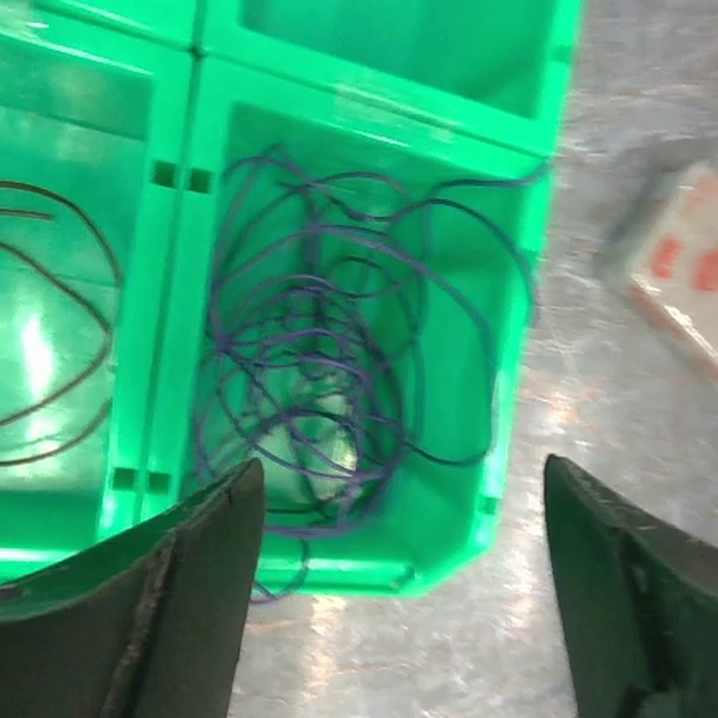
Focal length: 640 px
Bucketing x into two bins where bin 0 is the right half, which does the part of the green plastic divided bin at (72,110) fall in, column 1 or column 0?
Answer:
column 1
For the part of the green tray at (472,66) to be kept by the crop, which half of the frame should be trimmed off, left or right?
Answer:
left
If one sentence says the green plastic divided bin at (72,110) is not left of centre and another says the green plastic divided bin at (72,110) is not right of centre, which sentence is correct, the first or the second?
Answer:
the second
